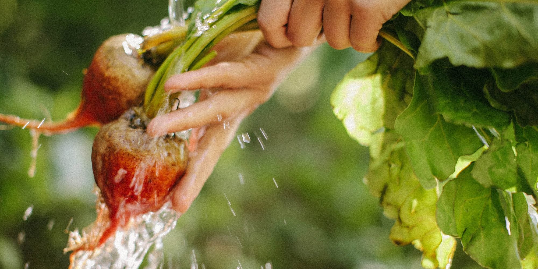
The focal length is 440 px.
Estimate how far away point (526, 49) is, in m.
0.23
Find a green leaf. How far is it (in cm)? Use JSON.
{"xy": [432, 138], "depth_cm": 28.7}
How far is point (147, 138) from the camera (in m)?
0.31
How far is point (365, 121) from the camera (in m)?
0.36
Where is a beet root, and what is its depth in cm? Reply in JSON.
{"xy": [134, 169], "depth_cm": 30.6}
